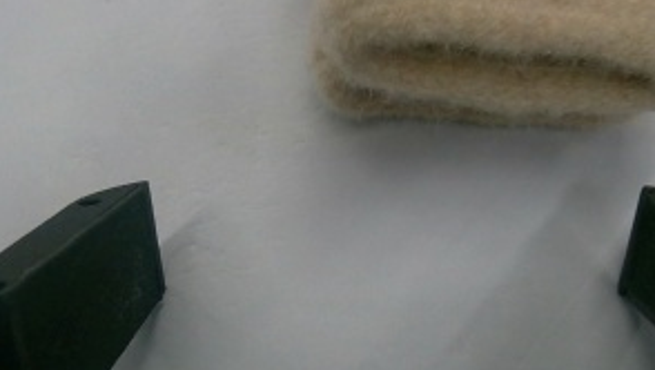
Of point (473, 50) and point (141, 141), which is a longer way from the camera?
(A) point (473, 50) (B) point (141, 141)
B
Compute the norm of the vector from point (339, 224) to point (141, 141).
(A) 0.026 m (B) 0.050 m
B
Does point (221, 297) lie farther from the camera than point (76, 65)?
(A) No (B) Yes
A
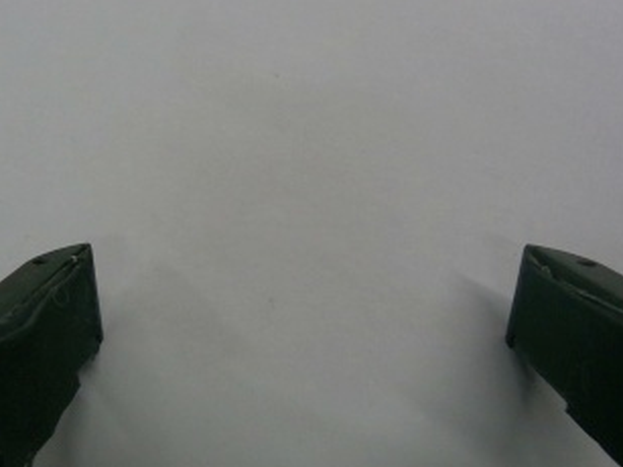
Of point (611, 179) and point (461, 443), which is a longer way from the camera?
(A) point (461, 443) (B) point (611, 179)
B
Compute the norm of the vector from point (254, 250) to point (189, 317).
(A) 0.023 m (B) 0.010 m
A
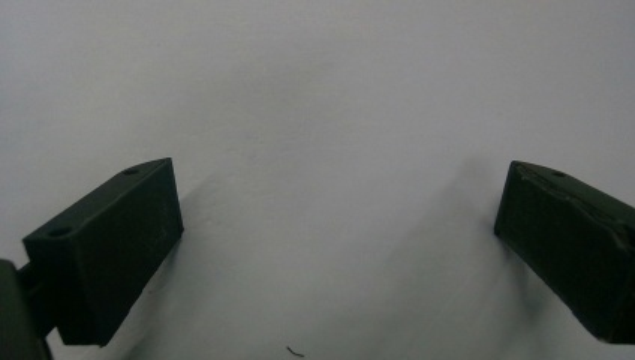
Compute the norm of the vector from point (566, 195) to point (56, 155).
(A) 0.251 m (B) 0.142 m (C) 0.443 m
B
